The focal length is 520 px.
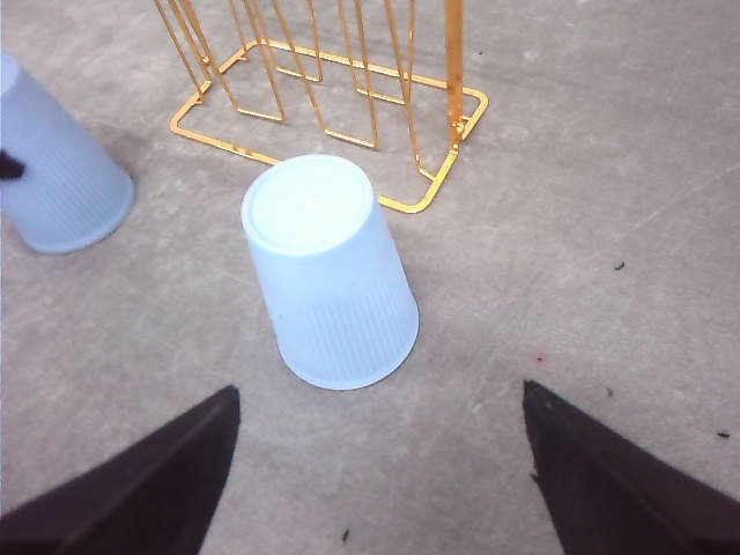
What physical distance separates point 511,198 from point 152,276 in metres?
0.242

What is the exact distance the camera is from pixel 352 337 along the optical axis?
252mm

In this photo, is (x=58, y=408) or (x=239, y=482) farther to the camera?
(x=58, y=408)

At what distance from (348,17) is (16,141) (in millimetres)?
306

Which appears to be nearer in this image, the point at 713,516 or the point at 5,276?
the point at 713,516

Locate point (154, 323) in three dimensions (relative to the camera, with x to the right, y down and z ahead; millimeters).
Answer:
(-139, 29, 323)

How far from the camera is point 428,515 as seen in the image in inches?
9.71

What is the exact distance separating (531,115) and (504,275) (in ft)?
0.472

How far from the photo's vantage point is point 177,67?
1.548ft

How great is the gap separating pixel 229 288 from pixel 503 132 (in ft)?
0.729

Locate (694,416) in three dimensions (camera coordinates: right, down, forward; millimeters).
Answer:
(154, 69, 258)

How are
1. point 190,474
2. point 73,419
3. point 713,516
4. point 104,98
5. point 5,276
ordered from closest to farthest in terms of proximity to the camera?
point 713,516
point 190,474
point 73,419
point 5,276
point 104,98

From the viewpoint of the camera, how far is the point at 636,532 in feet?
0.259

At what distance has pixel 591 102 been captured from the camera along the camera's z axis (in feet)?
1.272

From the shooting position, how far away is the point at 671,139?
0.359m

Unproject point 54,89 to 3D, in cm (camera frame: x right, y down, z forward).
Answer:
(-29.4, -16.9, 47.5)

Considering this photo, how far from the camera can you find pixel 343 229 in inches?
8.26

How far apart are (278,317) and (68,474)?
145 mm

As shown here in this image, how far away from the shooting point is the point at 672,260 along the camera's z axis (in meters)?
0.307

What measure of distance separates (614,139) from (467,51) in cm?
14.8

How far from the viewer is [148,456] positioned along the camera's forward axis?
0.294 ft

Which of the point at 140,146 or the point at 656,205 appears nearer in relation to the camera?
the point at 656,205

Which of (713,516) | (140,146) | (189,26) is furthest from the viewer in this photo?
(189,26)
